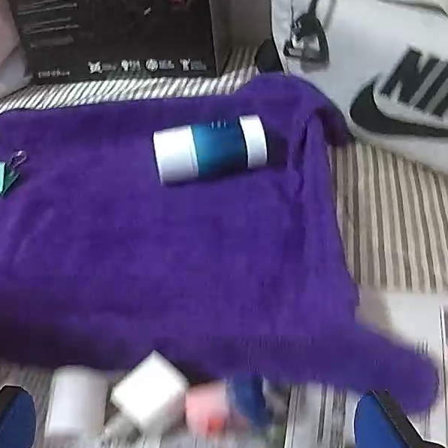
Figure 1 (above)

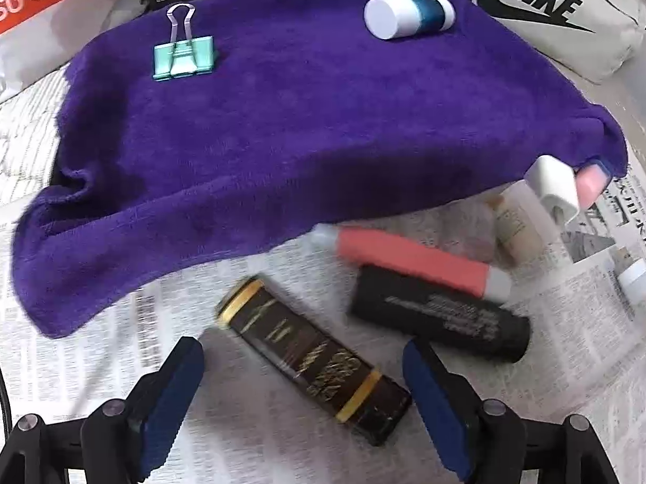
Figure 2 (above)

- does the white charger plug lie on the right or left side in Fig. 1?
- Left.
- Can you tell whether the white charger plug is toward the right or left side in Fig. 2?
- Right.
